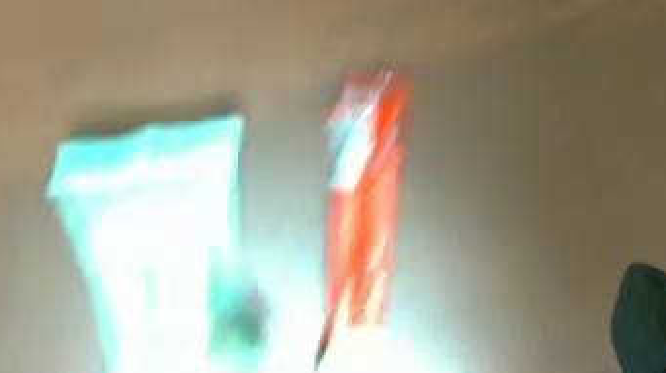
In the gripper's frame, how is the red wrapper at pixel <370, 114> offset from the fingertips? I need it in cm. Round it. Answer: Move 4 centimeters right, 7 centimeters down and 20 centimeters forward.
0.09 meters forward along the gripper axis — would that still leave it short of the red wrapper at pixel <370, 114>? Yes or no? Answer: yes
